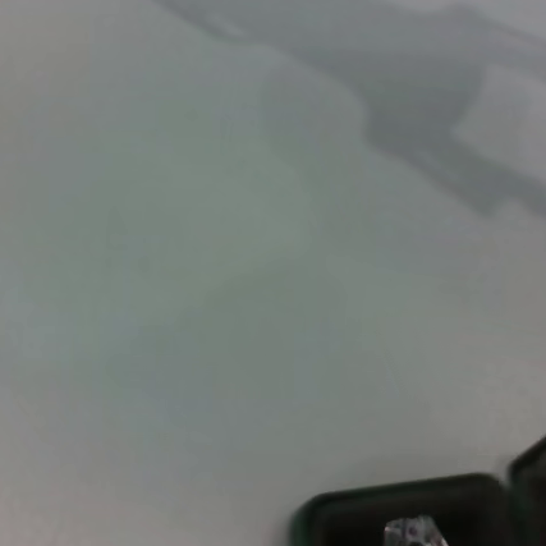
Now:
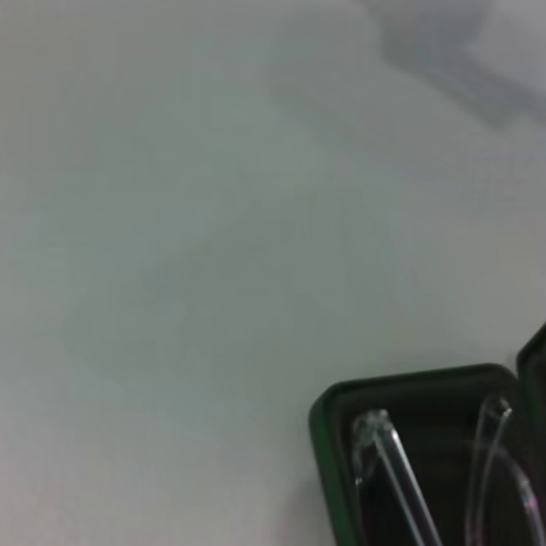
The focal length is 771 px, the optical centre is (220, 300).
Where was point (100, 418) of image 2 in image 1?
[66, 530]
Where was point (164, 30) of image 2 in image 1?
[146, 110]
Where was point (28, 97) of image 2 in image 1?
[3, 180]
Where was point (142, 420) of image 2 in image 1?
[112, 531]
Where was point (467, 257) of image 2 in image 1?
[456, 351]
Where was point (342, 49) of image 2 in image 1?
[327, 131]
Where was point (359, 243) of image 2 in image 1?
[345, 335]
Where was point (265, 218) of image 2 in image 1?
[247, 308]
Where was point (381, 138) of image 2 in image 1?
[367, 224]
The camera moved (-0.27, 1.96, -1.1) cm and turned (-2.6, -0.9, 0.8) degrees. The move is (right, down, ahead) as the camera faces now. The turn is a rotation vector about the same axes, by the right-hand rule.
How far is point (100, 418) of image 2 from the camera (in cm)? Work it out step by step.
Same point in image 1: (66, 530)
Lens distortion: small
With the camera's turn undone = (66, 530) rotated by (2.6, 0.9, -0.8) degrees = (83, 494)
Shift in y = 494 - 418 = 76 px
Pixels from centre = 494 - 300 = 194 px
Depth = (focal length × move down - pixels from centre × move ahead) / shift = (771 × 1.96 - 194 × (-1.1)) / 76 = (1511.16 - (-213.4)) / 76 = 1724.56 / 76 = 22.7 cm
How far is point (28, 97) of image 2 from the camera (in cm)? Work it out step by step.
Same point in image 1: (3, 180)
Lens distortion: small
With the camera's turn undone = (3, 180) rotated by (2.6, 0.9, -0.8) degrees = (12, 147)
Shift in y = 147 - 97 = 50 px
Pixels from centre = 147 - 300 = -153 px
Depth = (focal length × move down - pixels from centre × move ahead) / shift = (771 × 1.96 - (-153) × (-1.1)) / 50 = (1511.16 - 168.3) / 50 = 1342.86 / 50 = 26.9 cm
